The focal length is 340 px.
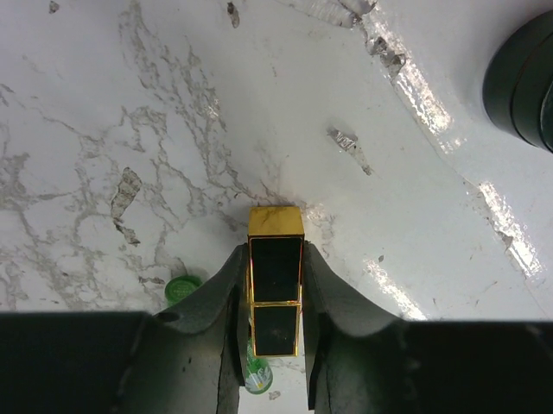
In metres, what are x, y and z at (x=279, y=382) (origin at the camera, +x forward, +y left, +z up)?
(0.221, 0.001, -0.115)

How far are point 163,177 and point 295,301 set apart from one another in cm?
7.8

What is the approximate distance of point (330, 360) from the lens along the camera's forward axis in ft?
0.231

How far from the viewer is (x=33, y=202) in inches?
5.85

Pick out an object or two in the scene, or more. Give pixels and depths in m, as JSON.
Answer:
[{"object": "marble table", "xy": [130, 129], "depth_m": 0.134}, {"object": "glossy rectangular black-and-gold case", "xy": [276, 289], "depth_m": 0.144}]

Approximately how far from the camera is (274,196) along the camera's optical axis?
0.497ft

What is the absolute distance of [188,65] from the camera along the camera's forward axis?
0.404ft

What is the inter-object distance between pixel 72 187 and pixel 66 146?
0.019 m

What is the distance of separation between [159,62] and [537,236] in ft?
0.629

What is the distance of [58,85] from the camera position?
12.5 centimetres

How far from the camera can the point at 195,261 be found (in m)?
0.168

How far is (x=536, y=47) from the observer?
0.108 meters

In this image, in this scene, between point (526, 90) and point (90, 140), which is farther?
point (90, 140)

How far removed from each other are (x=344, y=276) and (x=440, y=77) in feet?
0.336

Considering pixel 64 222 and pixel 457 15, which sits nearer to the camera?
pixel 457 15

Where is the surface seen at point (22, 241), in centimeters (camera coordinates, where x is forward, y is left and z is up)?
(15.9, 12.2, -1.6)

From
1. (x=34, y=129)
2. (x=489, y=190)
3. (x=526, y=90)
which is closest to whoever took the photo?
(x=526, y=90)

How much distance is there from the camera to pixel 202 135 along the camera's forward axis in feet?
0.448
